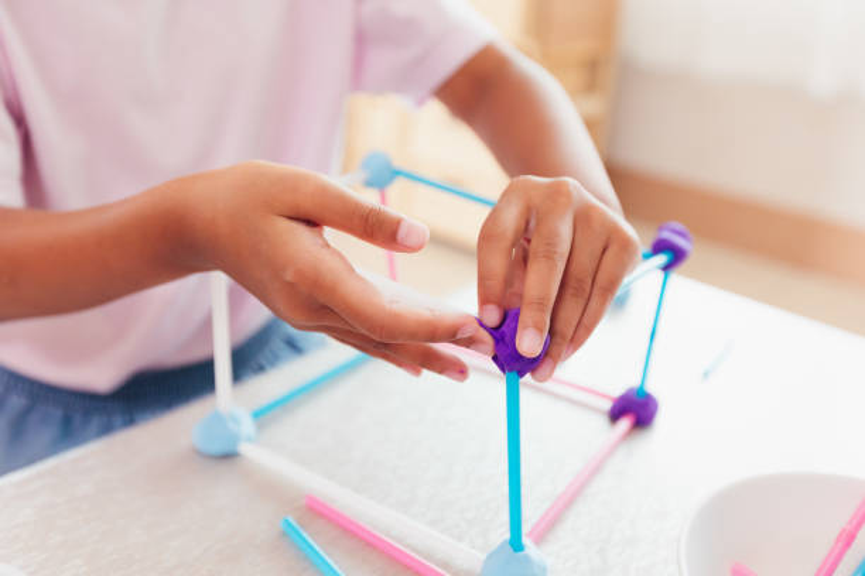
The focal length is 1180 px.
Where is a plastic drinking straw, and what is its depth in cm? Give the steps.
Position in the image: (368, 510)
Edges: (240, 445), (481, 566)
Size in the image = √((481 − 240)² + (566 − 445)²) = 270 px
Actual size ≈ 10.0 cm
Depth = focal length × actual size ÷ size in the image = 1180 × 10.0 ÷ 270 = 43.7 cm
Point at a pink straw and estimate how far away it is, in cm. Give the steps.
Position in the image: (540, 384)
Edges: (443, 345), (615, 398)
Size in the image = √((615 − 443)² + (398 − 345)²) = 180 px
Actual size ≈ 8.1 cm
Depth = focal length × actual size ÷ size in the image = 1180 × 8.1 ÷ 180 = 53.1 cm
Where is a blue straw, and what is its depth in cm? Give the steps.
Position in the image: (515, 460)
Edges: (512, 372), (516, 551)
Size in the image = √((516 − 512)² + (551 − 372)²) = 179 px
Actual size ≈ 5.9 cm
Depth = focal length × actual size ÷ size in the image = 1180 × 5.9 ÷ 179 = 38.9 cm
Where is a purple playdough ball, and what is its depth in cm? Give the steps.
Position in the image: (509, 345)
Edges: (505, 311), (526, 373)
Size in the image = √((526 − 505)² + (373 − 311)²) = 65 px
Actual size ≈ 2.2 cm
Depth = focal length × actual size ÷ size in the image = 1180 × 2.2 ÷ 65 = 39.9 cm
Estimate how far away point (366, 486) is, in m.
0.463
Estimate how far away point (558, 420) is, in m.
0.507
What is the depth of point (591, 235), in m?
0.421
